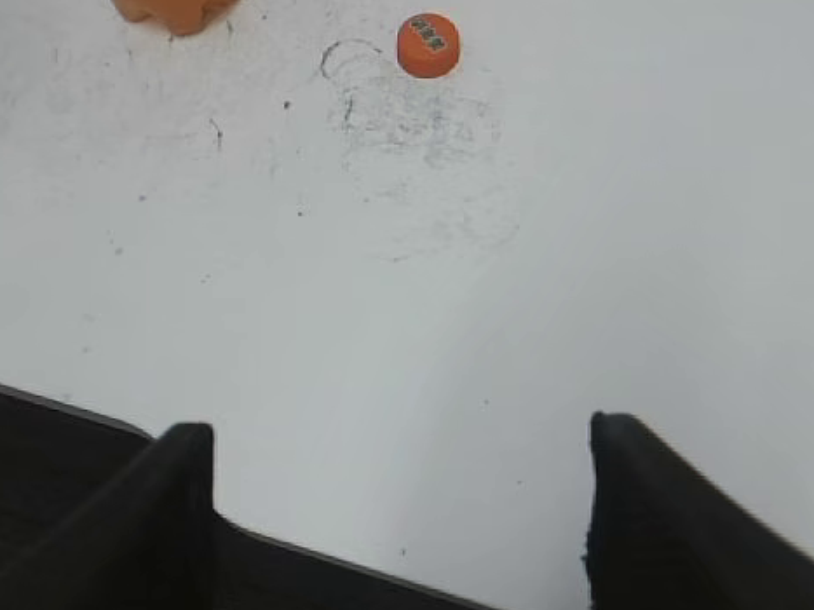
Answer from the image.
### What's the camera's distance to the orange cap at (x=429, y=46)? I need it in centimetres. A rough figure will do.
Approx. 39 centimetres

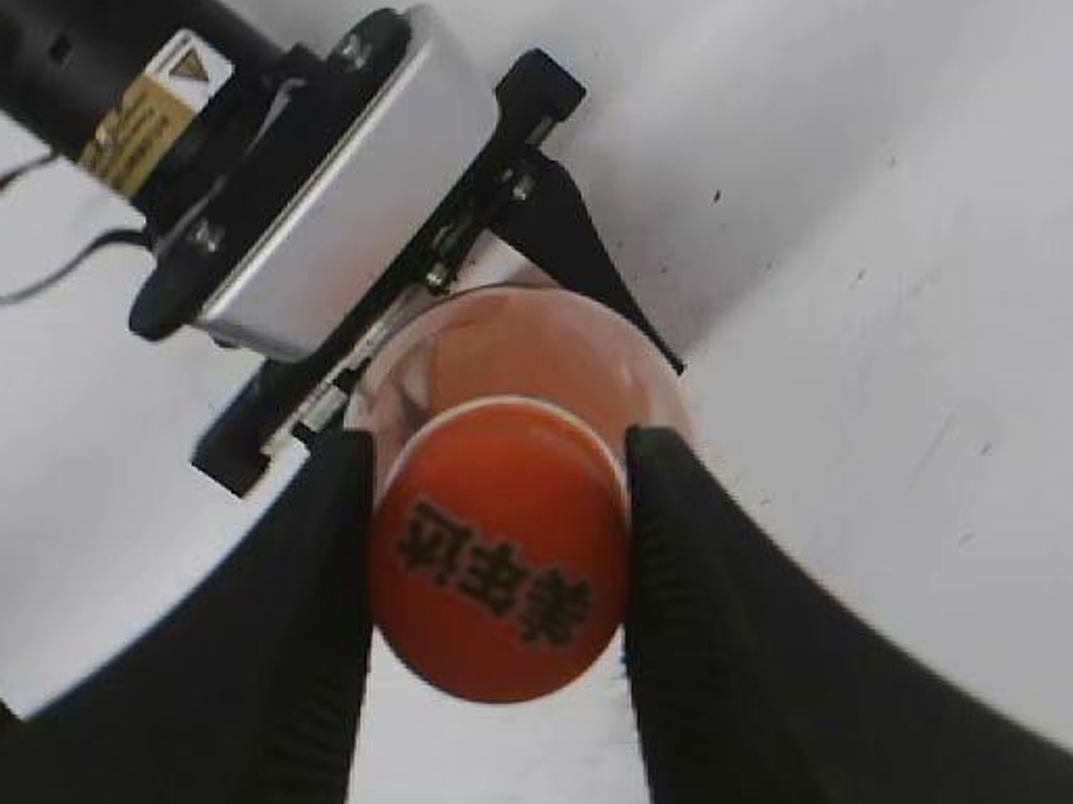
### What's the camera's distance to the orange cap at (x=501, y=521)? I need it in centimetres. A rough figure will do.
Approx. 11 centimetres

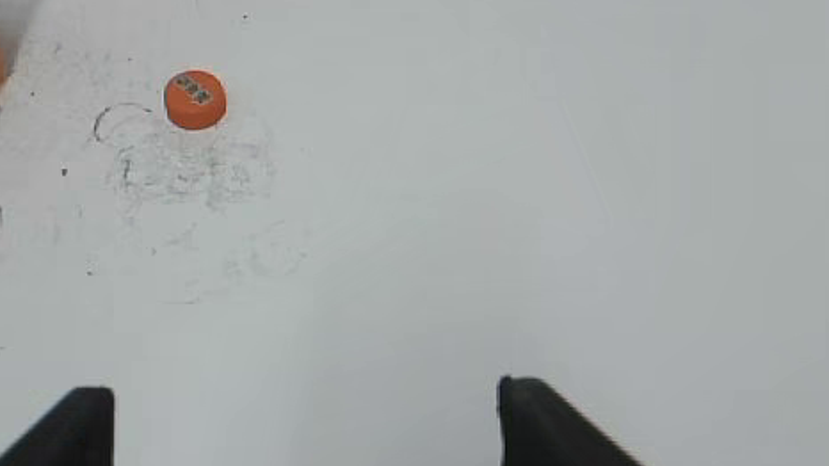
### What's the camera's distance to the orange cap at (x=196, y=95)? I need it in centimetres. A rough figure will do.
Approx. 42 centimetres

